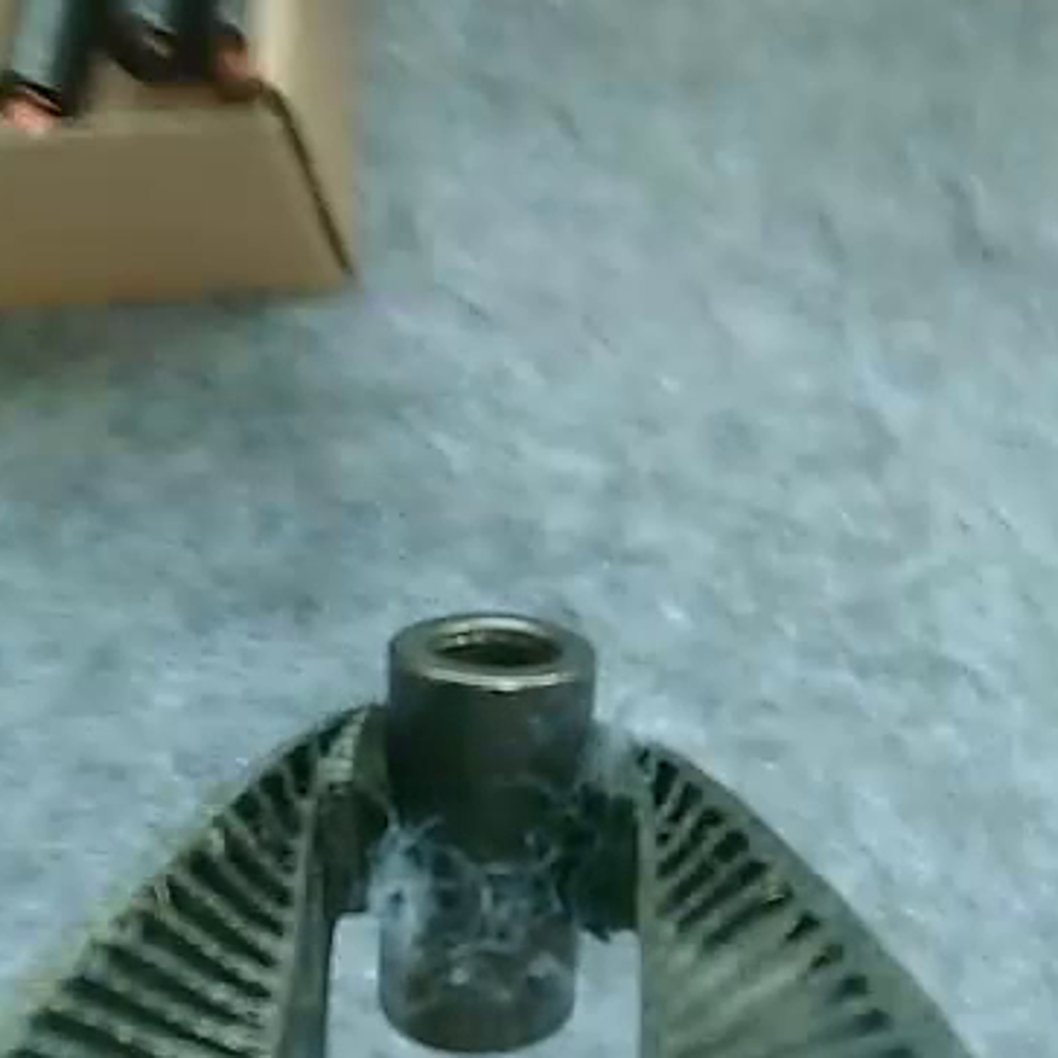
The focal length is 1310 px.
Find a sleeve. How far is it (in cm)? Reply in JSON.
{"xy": [485, 855], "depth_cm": 11.2}
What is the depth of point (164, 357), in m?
0.246
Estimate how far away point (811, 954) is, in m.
0.094
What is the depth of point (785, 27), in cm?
26.7
